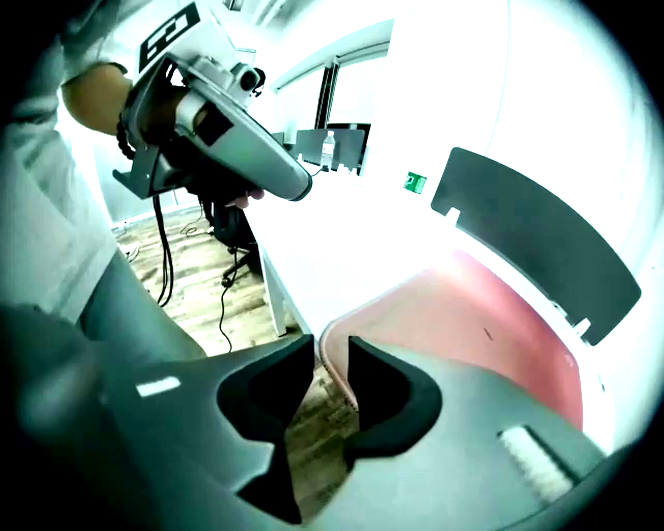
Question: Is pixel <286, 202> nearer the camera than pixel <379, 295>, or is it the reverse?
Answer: pixel <379, 295>

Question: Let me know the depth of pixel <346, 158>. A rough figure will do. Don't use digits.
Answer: seventy-seven centimetres

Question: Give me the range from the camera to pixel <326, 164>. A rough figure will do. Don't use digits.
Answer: eighty-two centimetres

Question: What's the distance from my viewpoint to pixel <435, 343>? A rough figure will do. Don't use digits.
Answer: thirteen centimetres

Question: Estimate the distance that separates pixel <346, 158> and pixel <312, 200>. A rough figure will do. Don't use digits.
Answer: fifty-seven centimetres

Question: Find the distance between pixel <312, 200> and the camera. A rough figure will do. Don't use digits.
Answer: thirty-nine centimetres

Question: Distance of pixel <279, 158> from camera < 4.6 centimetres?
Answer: no

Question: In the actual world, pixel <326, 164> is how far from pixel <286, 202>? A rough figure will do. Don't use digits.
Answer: sixty-three centimetres

